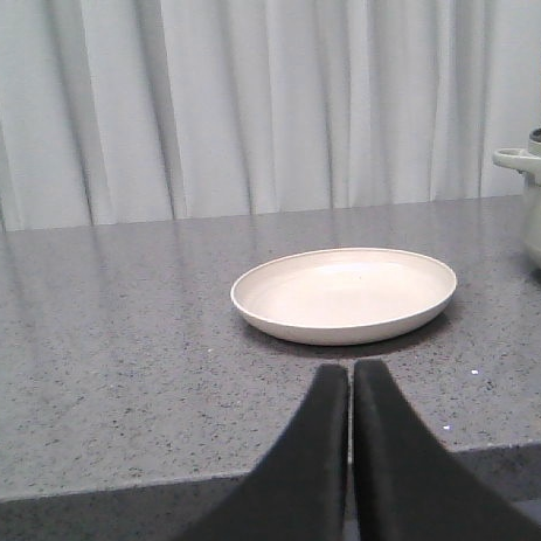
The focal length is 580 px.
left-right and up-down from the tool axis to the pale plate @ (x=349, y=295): right by 0.008 m / down by 0.161 m
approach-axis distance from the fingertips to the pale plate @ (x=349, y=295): 0.386 m
